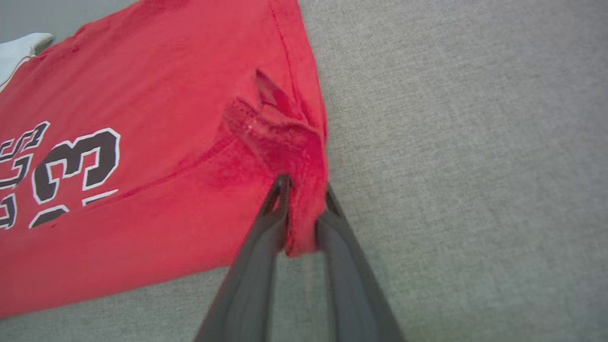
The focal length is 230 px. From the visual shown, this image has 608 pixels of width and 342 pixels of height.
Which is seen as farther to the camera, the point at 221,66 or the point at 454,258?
the point at 221,66

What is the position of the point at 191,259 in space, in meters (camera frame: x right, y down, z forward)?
(-0.060, 0.049, 0.122)

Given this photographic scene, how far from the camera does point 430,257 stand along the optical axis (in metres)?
0.101

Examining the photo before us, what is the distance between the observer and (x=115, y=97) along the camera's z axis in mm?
170

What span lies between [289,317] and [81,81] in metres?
0.240

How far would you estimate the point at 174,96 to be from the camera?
0.522ft

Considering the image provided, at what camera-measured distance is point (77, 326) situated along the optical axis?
5.06 inches

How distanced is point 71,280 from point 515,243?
0.774ft

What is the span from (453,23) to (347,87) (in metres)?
0.076

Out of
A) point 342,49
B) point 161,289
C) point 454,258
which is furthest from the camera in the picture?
point 342,49

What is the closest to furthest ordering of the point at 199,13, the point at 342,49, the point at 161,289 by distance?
1. the point at 161,289
2. the point at 342,49
3. the point at 199,13

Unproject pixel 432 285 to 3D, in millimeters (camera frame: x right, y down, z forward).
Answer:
(55, 50, 97)

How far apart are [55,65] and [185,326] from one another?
25.8 cm

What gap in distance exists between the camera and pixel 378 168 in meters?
0.117

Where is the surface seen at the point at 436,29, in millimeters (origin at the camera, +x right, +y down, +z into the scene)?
(79, -82, 136)

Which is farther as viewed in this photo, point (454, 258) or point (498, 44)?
point (498, 44)

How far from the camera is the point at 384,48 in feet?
0.454

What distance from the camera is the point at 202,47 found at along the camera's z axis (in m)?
0.167

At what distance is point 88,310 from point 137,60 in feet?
0.578

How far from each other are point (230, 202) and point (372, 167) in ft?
0.254

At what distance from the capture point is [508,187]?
4.09 inches

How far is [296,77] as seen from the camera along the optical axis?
0.138 m

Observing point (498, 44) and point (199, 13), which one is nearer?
point (498, 44)
